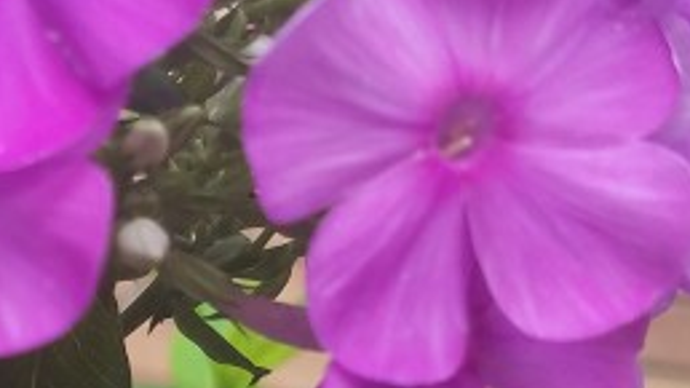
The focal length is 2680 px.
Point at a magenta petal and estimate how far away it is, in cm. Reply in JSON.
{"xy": [581, 234], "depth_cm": 15.5}
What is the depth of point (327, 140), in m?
0.15
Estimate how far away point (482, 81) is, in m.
0.16
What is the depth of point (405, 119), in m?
0.16
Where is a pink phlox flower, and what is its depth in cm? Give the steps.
Pixel: (469, 148)
Edge pixels: (308, 9), (656, 303)
Apparent span = √((656 − 308)² + (303 − 9)²) = 456 px
True span ≈ 2.6 cm
Depth = focal length × true span / apparent span = 2680 × 2.6 / 456 = 15.3 cm
